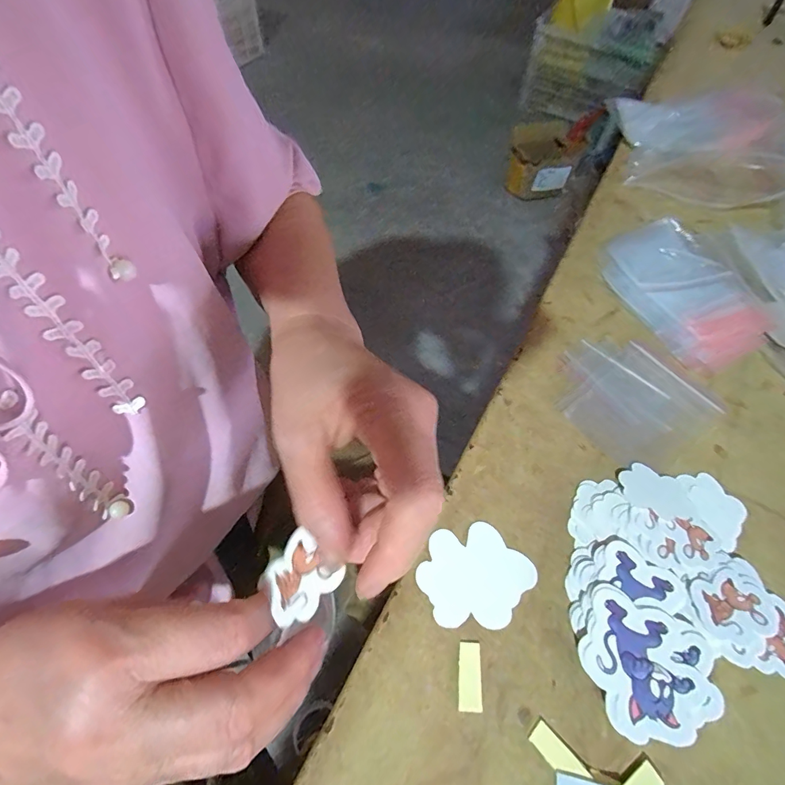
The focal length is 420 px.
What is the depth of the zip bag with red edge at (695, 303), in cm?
34.5
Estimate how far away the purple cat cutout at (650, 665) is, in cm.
20.5
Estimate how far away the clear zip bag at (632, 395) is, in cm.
29.4
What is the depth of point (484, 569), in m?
0.227
